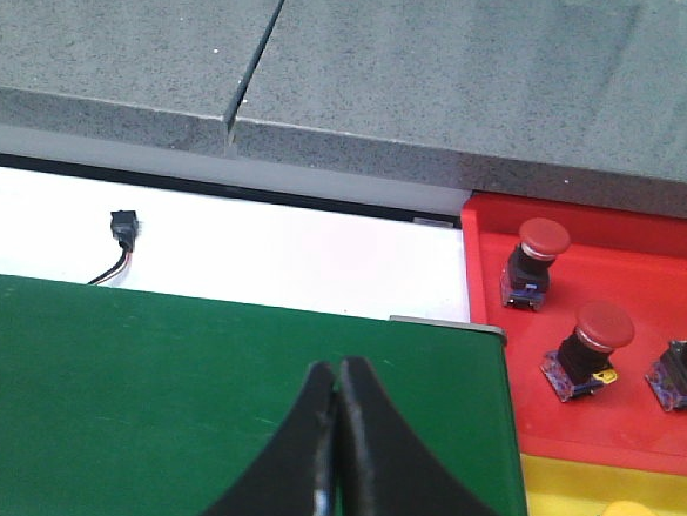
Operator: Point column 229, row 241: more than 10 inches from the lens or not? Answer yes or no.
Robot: yes
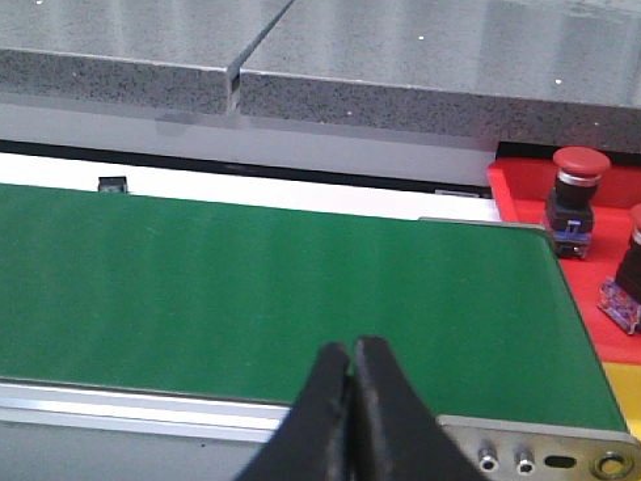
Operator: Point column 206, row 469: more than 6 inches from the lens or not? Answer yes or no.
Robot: yes
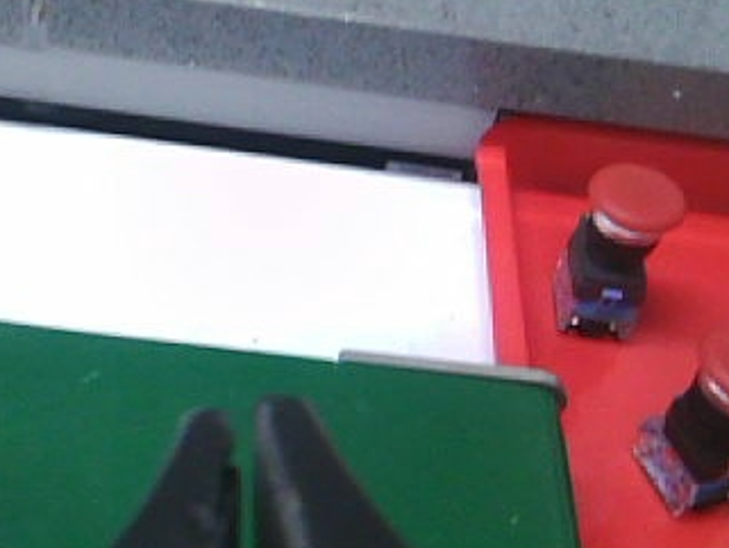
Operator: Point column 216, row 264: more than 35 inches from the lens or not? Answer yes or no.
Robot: no
